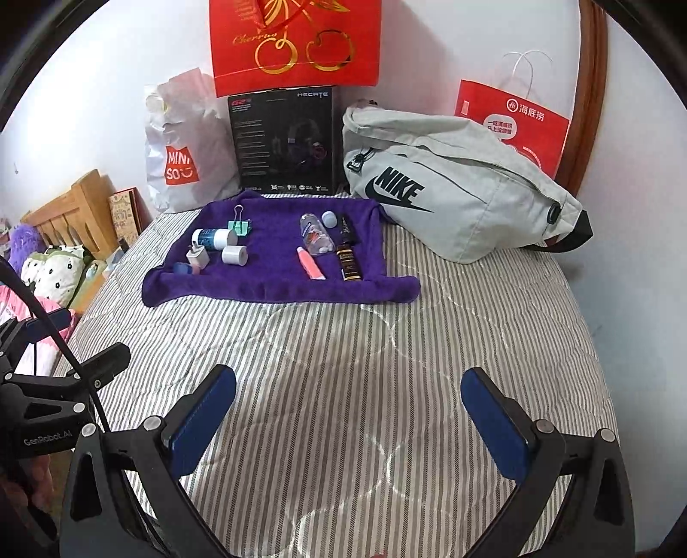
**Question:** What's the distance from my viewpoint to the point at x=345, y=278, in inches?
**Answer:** about 13.8 inches

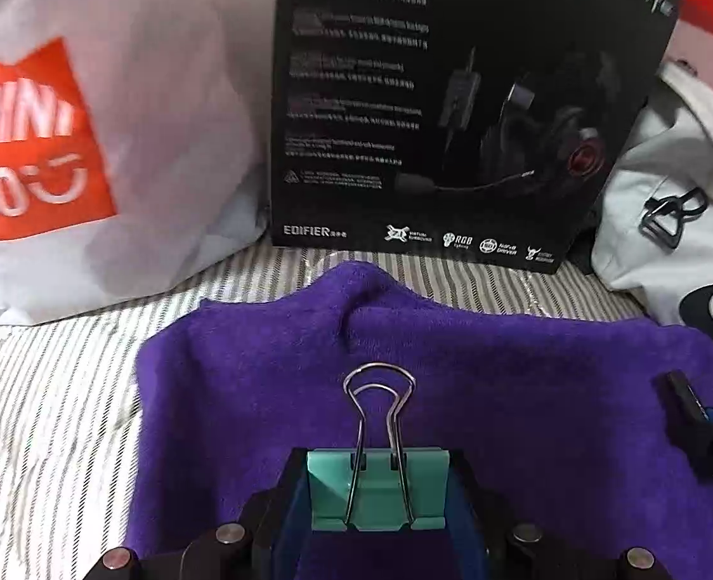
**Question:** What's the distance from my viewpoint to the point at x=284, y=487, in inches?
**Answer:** about 3.4 inches

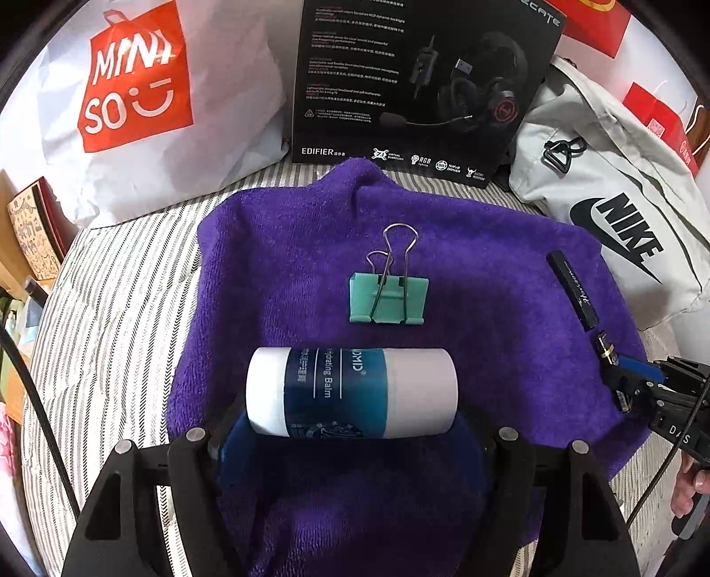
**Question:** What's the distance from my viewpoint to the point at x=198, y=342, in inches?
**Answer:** about 4.1 inches

